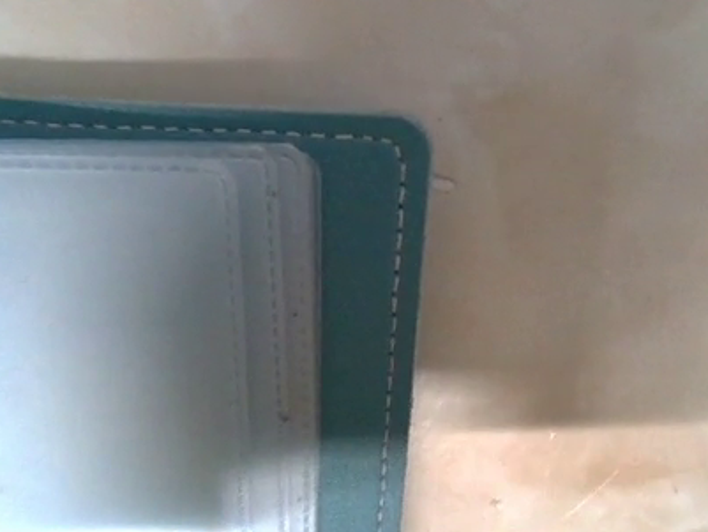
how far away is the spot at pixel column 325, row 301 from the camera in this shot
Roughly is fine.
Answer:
10 centimetres
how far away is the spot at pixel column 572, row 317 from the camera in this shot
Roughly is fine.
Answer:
10 centimetres
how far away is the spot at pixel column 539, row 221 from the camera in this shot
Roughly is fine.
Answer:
10 centimetres
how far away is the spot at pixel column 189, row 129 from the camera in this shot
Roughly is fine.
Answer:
9 centimetres
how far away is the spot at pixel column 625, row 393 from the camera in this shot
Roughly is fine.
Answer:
11 centimetres
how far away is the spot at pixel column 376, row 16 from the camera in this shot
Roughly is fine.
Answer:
9 centimetres
